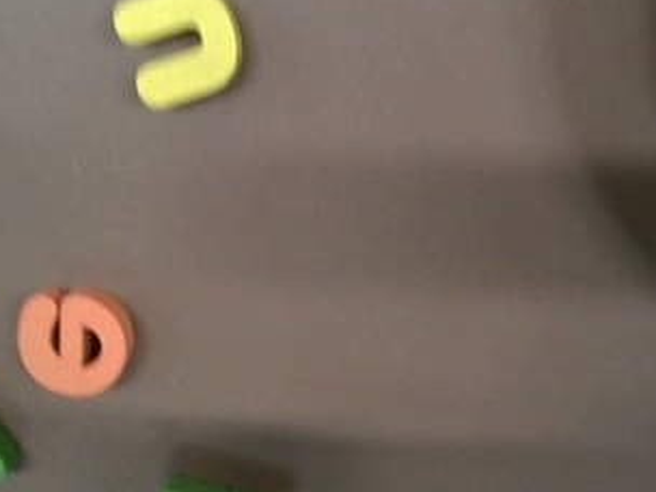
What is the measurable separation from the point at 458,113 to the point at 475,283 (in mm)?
40

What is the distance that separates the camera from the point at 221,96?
0.189 metres

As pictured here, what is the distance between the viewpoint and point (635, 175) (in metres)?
0.188

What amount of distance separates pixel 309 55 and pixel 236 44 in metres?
0.017

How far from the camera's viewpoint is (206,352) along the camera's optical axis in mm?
205

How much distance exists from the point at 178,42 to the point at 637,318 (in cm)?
12.4

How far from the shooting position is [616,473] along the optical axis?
20.7cm

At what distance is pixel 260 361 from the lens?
20.5cm

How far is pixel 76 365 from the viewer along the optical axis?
0.199 m

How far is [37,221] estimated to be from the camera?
7.81 inches

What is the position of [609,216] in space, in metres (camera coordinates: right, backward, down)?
(0.065, -0.191, -0.007)

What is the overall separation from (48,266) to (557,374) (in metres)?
0.125

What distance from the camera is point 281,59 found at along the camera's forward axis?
0.186 meters

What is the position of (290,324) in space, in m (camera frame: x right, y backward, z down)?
(-0.009, -0.202, 0.019)

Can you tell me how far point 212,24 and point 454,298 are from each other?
8.3cm

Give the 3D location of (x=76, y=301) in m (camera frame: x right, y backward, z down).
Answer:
(-0.058, -0.196, 0.013)

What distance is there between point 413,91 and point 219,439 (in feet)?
0.321

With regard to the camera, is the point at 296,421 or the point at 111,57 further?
the point at 296,421

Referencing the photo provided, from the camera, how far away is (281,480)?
0.697ft
